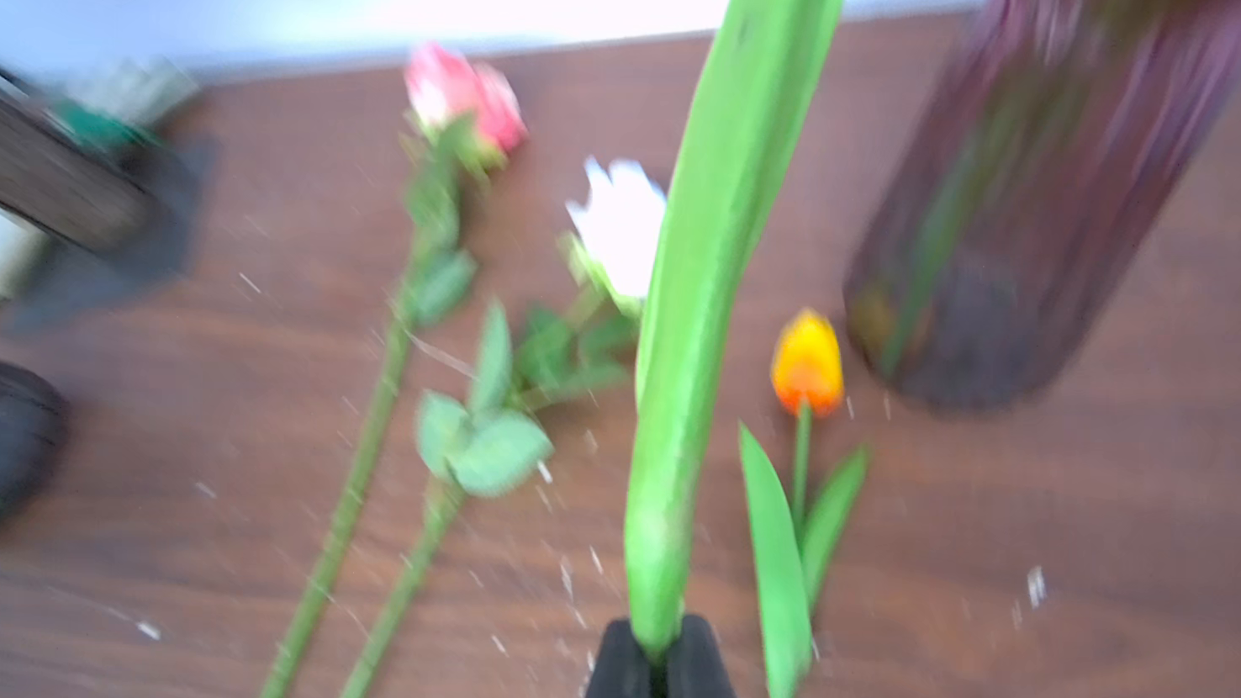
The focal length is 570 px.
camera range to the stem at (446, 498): 31.0 cm
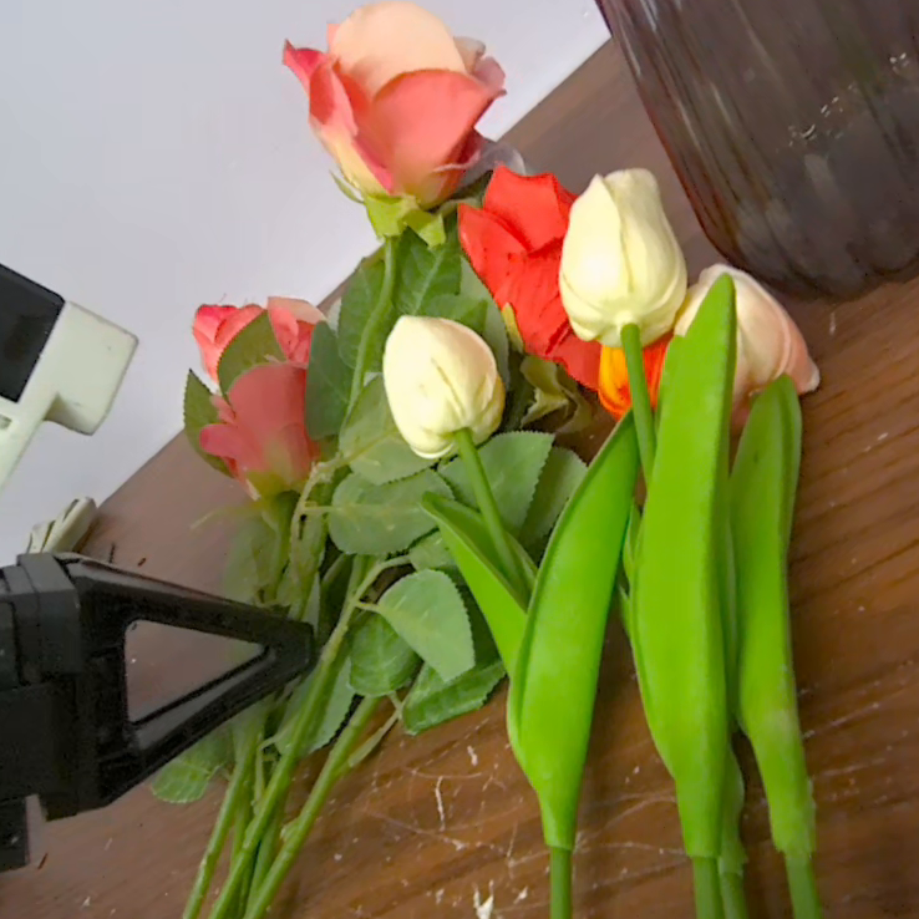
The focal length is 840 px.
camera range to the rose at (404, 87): 28.6 cm
